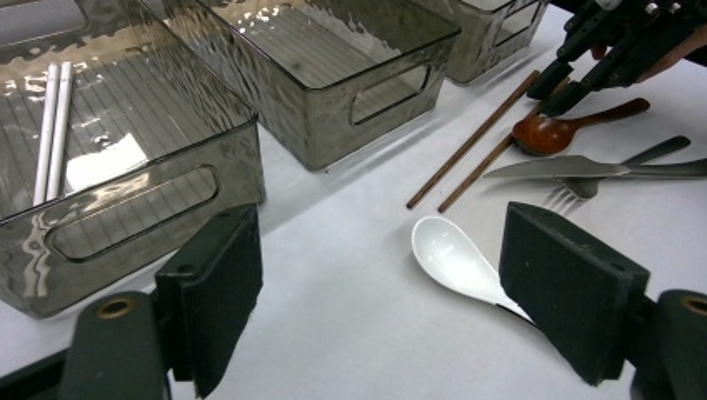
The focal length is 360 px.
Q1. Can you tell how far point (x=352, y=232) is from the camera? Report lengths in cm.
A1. I'd say 25.3 cm.

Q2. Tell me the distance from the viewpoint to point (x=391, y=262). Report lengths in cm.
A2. That's 24.1 cm.

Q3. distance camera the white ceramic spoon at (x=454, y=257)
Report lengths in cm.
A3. Roughly 23.5 cm.

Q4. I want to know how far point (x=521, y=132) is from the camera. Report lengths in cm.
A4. The depth is 30.5 cm.

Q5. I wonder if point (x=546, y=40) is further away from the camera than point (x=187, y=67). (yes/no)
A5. yes

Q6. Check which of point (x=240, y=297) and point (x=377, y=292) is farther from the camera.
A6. I'd go with point (x=377, y=292).

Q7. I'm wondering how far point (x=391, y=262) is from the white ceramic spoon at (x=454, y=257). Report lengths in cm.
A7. 4.1 cm

